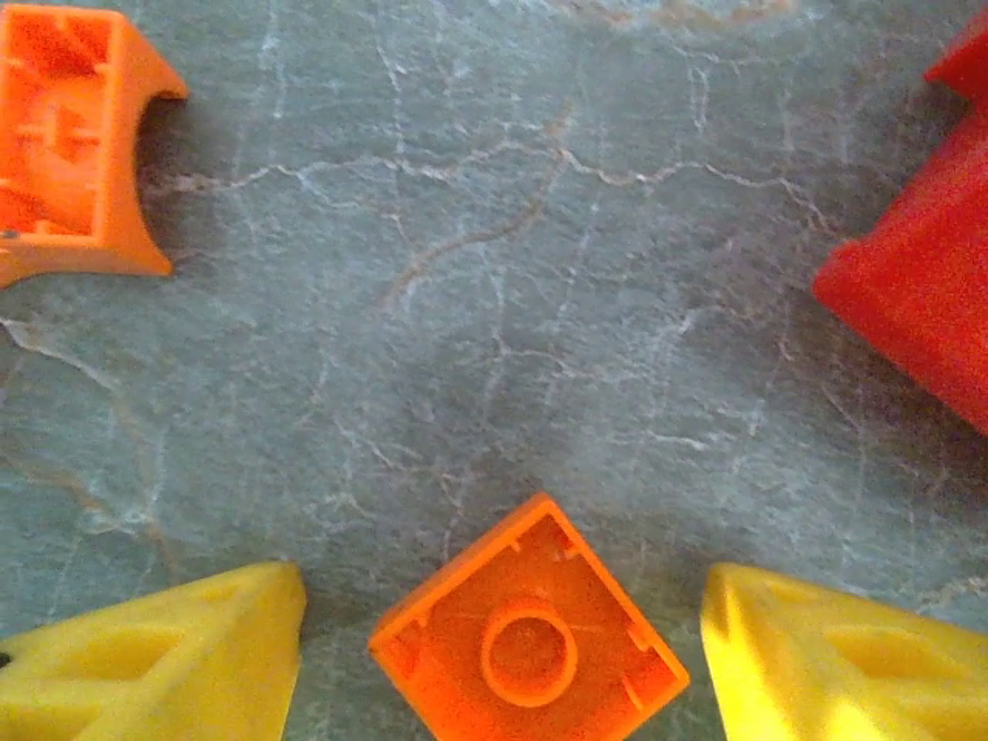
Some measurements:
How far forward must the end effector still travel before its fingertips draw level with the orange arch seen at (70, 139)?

It's 1.7 centimetres.

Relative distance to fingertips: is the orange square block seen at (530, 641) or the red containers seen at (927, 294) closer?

The closer one is the orange square block.

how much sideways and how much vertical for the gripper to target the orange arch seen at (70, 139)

5.8 centimetres to the left and 6.5 centimetres up to line up with the orange arch seen at (70, 139).

